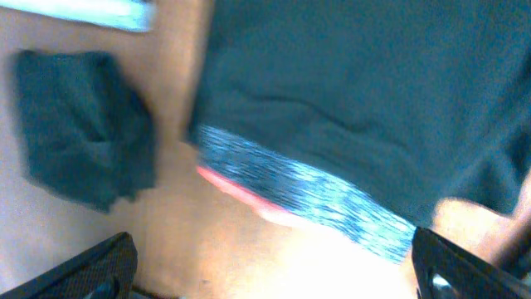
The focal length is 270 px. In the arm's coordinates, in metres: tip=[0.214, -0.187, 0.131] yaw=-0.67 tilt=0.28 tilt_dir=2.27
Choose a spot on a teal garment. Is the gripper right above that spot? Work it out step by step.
Teal garment: at (87, 129)
Spot straight below the gripper: (304, 148)
Offset right in the image ~ -0.195 m
Offset up in the image ~ -0.004 m
Image right, in the arm's axes = (cos(yaw), sin(yaw)) = (cos(-0.67), sin(-0.67)) = (0.784, -0.621)
Image up, in the arm's axes = (-sin(yaw), cos(yaw)) = (0.621, 0.784)
Move = offset right * image right + offset up * image up = -0.195 * (0.784, -0.621) + (-0.004) * (0.621, 0.784) = (-0.155, 0.118) m
New position = tip + move = (0.214, -0.187) + (-0.155, 0.118) = (0.059, -0.069) m
Length of the move = sqrt((-0.155)**2 + 0.118**2) = 0.195 m
Lined up (within 0.02 m)? 0.195 >= 0.02, so no
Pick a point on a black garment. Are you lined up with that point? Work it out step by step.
Black garment: at (375, 87)
Spot straight below the gripper: (304, 148)
Offset right in the image ~ 0.042 m
Offset up in the image ~ 0.041 m
Image right, in the arm's axes = (cos(yaw), sin(yaw)) = (cos(-0.67), sin(-0.67)) = (0.784, -0.621)
Image up, in the arm's axes = (-sin(yaw), cos(yaw)) = (0.621, 0.784)
Move = offset right * image right + offset up * image up = 0.042 * (0.784, -0.621) + 0.041 * (0.621, 0.784) = (0.058, 0.006) m
New position = tip + move = (0.214, -0.187) + (0.058, 0.006) = (0.272, -0.181) m
Length of the move = sqrt(0.058**2 + 0.006**2) = 0.058 m
Lined up (within 0.02 m)? 0.058 >= 0.02, so no
